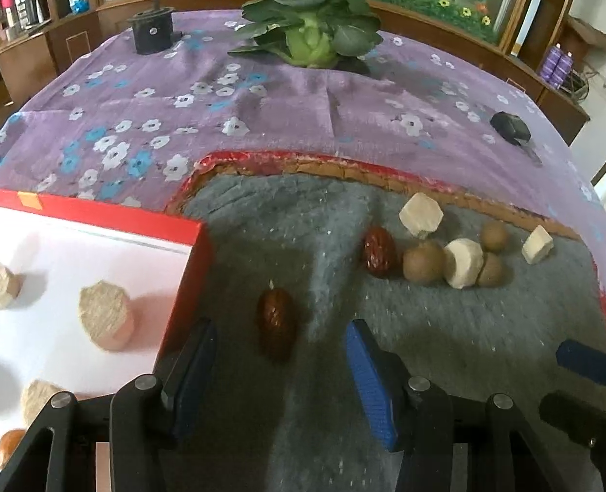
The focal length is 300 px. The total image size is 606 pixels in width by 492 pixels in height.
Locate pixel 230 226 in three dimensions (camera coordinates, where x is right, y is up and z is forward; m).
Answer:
(-0.040, 0.011, 0.163)

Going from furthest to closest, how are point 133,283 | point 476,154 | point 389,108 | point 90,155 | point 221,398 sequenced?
point 389,108 → point 476,154 → point 90,155 → point 133,283 → point 221,398

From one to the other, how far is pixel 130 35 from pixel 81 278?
1.538ft

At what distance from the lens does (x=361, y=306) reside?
0.151 meters

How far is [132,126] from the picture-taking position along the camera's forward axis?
215 mm

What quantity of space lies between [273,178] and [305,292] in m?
0.077

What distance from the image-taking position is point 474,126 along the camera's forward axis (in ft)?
1.000

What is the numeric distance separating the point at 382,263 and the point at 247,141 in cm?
13.2

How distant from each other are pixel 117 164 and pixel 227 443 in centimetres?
20.0

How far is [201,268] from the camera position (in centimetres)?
13.3

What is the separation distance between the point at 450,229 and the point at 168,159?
0.203m

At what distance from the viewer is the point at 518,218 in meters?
0.208

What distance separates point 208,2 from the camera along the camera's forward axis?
0.824m

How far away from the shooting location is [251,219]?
16.8cm

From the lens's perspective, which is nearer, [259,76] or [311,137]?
[311,137]

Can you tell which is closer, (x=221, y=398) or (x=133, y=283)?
(x=221, y=398)

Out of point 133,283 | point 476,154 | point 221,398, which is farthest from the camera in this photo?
point 476,154

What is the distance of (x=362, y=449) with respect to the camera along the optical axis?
110 millimetres

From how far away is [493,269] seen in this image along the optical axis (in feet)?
0.512

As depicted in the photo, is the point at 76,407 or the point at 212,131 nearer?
the point at 76,407

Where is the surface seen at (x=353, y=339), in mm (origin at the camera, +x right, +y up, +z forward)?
(20, -36, 110)

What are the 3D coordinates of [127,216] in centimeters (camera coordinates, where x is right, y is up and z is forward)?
(-8.8, 1.6, 13.2)

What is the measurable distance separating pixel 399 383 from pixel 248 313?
82mm
